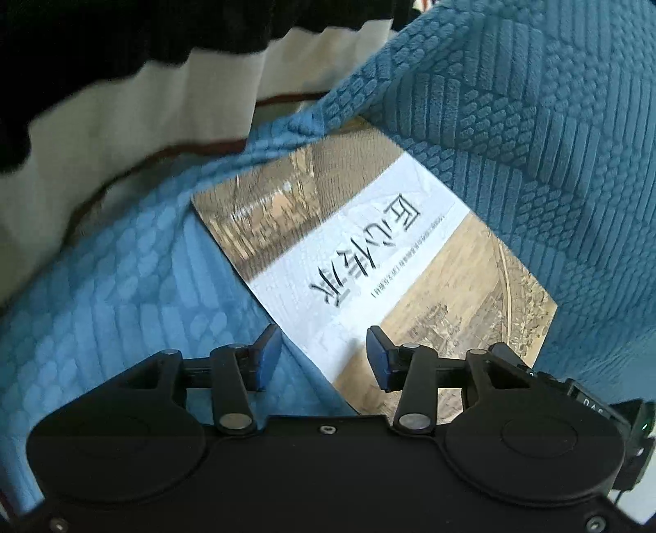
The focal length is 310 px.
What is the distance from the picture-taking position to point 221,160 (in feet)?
0.615

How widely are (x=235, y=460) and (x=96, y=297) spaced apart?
0.122 m

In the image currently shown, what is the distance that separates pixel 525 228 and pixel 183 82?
0.281 metres

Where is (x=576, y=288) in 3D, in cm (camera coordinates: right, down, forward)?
(28.1, 3.1, 25.8)

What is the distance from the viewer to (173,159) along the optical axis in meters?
0.164

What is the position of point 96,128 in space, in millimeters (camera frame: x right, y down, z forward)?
(-109, -63, 104)

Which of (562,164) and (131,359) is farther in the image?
(562,164)

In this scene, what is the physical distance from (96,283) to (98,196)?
0.048 meters

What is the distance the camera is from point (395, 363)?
10.3cm

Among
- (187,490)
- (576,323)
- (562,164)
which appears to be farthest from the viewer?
(576,323)

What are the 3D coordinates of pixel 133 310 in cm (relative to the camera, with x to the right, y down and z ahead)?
(-9.6, 2.5, 13.0)

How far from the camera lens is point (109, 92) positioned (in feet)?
0.315

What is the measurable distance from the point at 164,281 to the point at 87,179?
0.232 ft

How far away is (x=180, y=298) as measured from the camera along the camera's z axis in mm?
149

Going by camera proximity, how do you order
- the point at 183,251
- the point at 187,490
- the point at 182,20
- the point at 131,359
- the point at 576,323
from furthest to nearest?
the point at 576,323, the point at 183,251, the point at 131,359, the point at 182,20, the point at 187,490

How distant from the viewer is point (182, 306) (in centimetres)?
14.8

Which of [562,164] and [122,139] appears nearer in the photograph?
[122,139]

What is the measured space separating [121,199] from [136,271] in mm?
43

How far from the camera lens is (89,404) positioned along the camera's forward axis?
52 millimetres

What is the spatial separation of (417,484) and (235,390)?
0.052 meters

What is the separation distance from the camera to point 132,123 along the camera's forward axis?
122mm

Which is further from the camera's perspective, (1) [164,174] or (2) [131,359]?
(1) [164,174]

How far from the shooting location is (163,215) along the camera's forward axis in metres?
0.154
